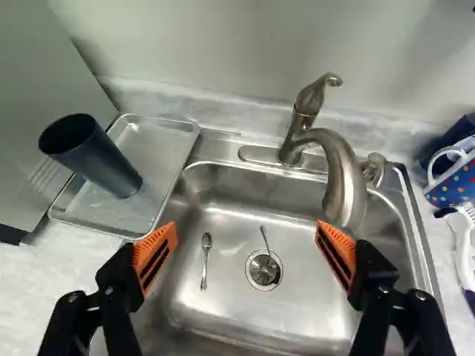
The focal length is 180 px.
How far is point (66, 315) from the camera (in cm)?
8.9
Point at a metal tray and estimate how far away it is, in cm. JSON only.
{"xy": [159, 133], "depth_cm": 49.9}
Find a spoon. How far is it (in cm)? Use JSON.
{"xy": [205, 259], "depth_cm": 53.4}
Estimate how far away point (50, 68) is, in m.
0.31
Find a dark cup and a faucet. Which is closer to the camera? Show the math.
Dark cup: pixel (93, 156), depth ≈ 28.5 cm
Faucet: pixel (345, 173), depth ≈ 20.7 cm
Comparison: 20.7 < 28.5
Closer: faucet
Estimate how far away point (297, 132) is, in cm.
33.9
